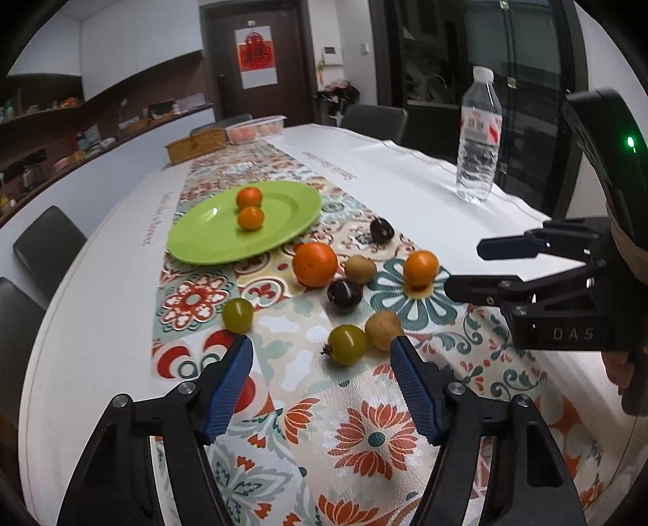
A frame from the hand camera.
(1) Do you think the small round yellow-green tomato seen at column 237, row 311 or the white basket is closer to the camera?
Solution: The small round yellow-green tomato.
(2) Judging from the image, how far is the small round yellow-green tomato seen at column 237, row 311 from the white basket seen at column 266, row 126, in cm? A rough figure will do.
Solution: 96 cm.
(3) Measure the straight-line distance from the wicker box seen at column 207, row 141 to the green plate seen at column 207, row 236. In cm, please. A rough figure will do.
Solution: 78 cm.
